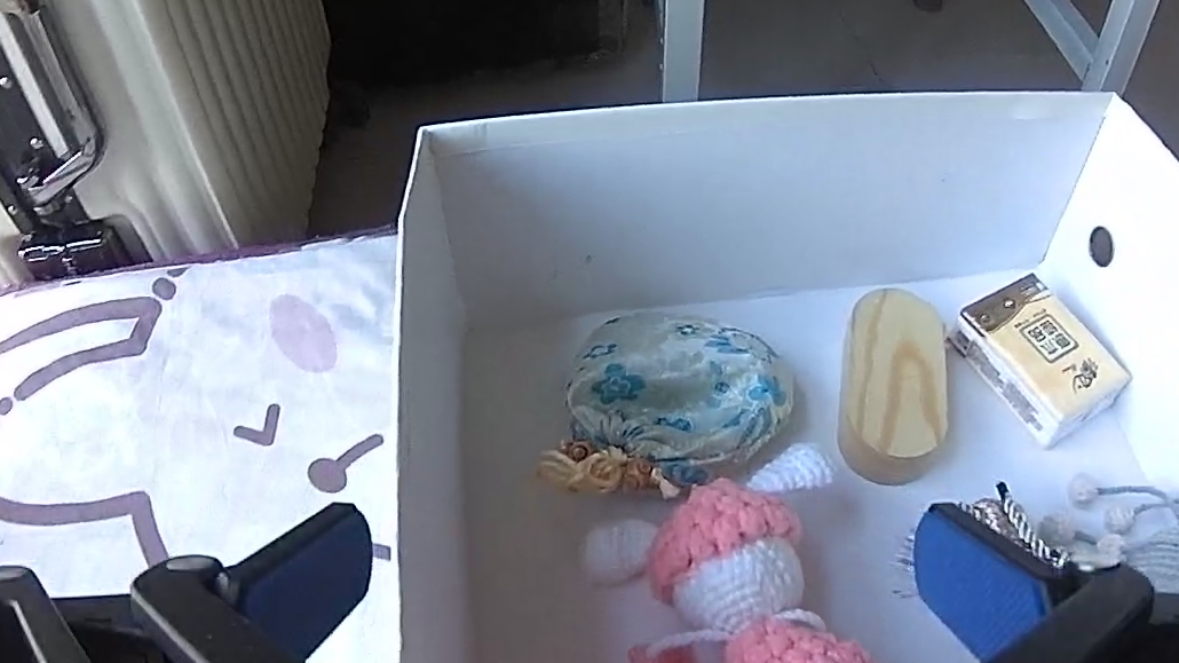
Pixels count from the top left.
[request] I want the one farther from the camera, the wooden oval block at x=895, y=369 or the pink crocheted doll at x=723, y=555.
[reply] wooden oval block
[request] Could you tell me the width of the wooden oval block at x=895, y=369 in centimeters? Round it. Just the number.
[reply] 4
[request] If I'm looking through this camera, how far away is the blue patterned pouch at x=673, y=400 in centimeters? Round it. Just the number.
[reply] 33
